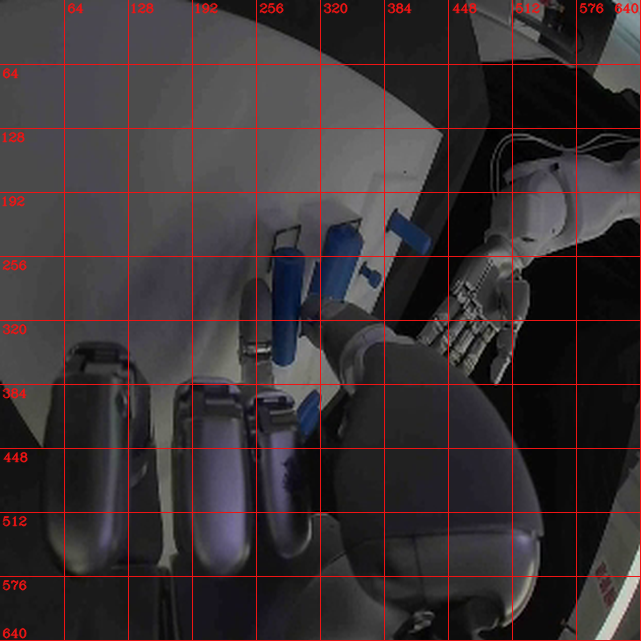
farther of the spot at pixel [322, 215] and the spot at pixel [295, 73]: spot at pixel [322, 215]
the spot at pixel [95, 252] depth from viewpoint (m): 0.078
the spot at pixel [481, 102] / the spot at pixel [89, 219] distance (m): 0.608
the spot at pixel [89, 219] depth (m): 0.072
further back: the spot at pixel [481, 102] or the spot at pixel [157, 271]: spot at pixel [481, 102]
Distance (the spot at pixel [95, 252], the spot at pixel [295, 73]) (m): 0.107
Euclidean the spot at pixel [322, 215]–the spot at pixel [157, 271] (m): 0.116
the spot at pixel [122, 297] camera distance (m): 0.095
